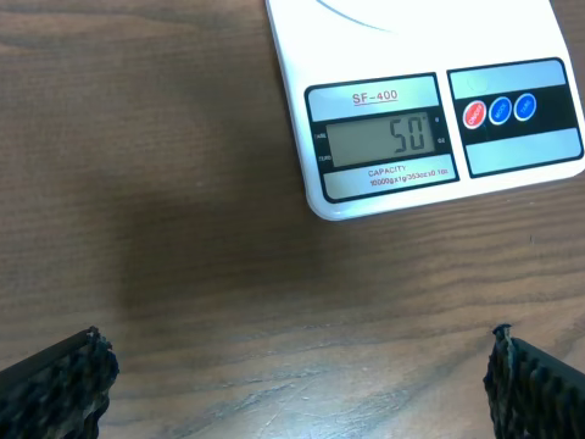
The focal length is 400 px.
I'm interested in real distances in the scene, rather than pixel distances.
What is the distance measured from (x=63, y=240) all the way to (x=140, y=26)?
114 mm

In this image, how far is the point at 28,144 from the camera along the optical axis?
0.19 m

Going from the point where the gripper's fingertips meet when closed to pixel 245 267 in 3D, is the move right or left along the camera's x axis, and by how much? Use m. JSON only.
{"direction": "left", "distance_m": 0.023}

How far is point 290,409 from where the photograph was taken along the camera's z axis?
0.17 metres

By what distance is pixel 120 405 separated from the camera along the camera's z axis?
166 millimetres

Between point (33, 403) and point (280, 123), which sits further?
point (280, 123)

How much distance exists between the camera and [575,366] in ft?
0.62

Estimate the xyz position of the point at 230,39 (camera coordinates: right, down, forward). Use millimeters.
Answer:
(-32, -94, 208)

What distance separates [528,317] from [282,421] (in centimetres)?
12.9

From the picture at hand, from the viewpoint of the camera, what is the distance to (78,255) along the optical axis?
0.18 meters

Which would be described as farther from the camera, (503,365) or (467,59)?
(467,59)

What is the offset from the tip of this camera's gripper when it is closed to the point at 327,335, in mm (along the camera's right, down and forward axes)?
(14, 19, 86)

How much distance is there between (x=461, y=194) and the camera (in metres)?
0.19

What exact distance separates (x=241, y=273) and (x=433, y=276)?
0.09 m

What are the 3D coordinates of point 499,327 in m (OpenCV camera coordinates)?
(0.101, 0.053, 0.189)

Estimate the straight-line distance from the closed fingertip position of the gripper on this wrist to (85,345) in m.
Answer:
0.05

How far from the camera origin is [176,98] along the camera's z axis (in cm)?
19.8

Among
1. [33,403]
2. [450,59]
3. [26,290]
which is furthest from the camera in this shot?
[450,59]

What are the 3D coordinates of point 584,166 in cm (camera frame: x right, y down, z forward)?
(15.1, -2.7, 19.8)

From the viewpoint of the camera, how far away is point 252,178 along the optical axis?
7.60 inches

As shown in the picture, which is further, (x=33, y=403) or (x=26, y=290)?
(x=26, y=290)

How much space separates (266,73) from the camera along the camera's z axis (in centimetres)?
20.6

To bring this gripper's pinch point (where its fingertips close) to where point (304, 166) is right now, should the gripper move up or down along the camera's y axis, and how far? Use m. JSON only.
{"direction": "up", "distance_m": 0.058}

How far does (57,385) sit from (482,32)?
0.23 m

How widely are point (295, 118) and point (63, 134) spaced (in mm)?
109

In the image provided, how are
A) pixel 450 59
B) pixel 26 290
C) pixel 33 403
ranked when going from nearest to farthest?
pixel 33 403 → pixel 26 290 → pixel 450 59

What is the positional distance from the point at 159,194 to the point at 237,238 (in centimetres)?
4.2
